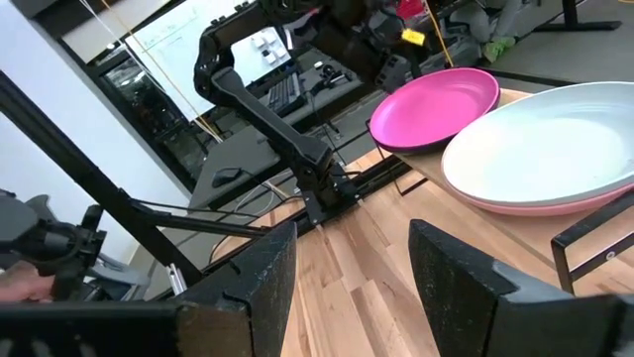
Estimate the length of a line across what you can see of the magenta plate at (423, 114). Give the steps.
Physical size ≈ 20.1 cm
Edges: (381, 146), (484, 71)
Size in pixels = √((484 − 381)² + (146 − 71)²) = 127 px
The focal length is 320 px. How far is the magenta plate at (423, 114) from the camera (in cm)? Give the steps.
Depth = focal length × physical size / size in pixels = 320 × 20.1 / 127 = 50.6 cm
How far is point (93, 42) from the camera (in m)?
3.044
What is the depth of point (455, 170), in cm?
36.5
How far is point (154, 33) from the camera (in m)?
2.943
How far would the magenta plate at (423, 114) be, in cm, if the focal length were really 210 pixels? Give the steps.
Depth = focal length × physical size / size in pixels = 210 × 20.1 / 127 = 33.2 cm
